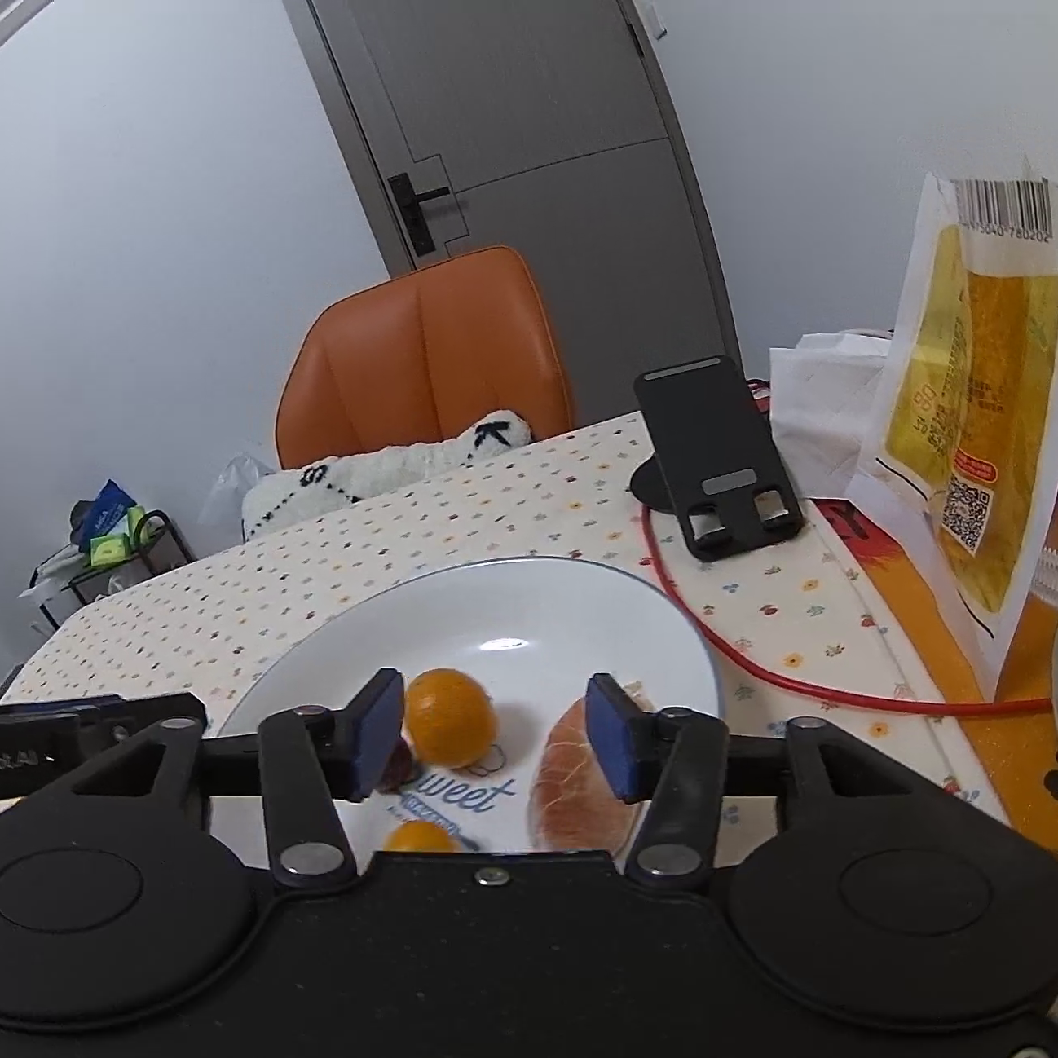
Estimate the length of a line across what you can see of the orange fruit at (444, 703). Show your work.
Real size ≈ 3.9 cm
Opposite edges: (433, 670), (467, 766)
Apparent size = sqrt((467 - 433)^2 + (766 - 670)^2) = 102 px
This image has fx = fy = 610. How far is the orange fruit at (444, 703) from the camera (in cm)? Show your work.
Depth = focal length * real size / apparent size = 610 * 3.9 / 102 = 23.3 cm
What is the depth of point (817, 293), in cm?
104.7
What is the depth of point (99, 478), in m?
1.798
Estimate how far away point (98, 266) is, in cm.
145.4
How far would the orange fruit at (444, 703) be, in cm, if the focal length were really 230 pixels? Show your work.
Depth = focal length * real size / apparent size = 230 * 3.9 / 102 = 8.8 cm
